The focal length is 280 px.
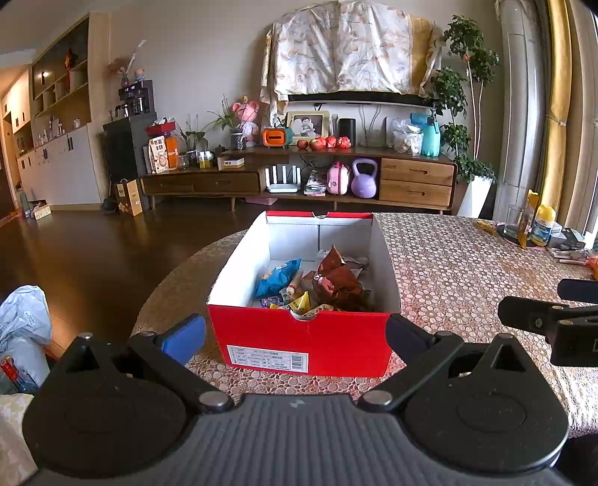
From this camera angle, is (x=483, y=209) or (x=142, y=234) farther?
(x=142, y=234)

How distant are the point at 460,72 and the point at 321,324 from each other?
195.5 cm

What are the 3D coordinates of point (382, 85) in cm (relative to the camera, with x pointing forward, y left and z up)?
(155.6, -56.7, 108.5)

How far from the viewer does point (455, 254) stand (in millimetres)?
552

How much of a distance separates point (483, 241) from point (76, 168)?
11.552ft

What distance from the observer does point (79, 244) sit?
72.88 inches

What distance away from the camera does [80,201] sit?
2518 mm

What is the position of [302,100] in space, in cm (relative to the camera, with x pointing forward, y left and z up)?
(183.3, -4.3, 108.7)

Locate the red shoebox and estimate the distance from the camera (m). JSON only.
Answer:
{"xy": [310, 342], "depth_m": 0.288}

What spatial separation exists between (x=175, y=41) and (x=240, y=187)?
1543mm

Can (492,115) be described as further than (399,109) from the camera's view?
No

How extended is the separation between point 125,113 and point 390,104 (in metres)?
2.35

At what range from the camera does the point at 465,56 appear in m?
1.23

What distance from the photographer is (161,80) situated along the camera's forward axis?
6.565 feet

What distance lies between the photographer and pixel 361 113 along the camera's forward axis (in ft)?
6.05

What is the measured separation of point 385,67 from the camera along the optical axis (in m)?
1.50

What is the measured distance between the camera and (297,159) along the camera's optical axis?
195.3 centimetres

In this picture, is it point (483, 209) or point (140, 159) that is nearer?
point (483, 209)

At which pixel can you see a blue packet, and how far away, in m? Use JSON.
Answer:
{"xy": [276, 278], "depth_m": 0.440}

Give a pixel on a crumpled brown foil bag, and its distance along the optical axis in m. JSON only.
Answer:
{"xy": [335, 280], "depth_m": 0.369}
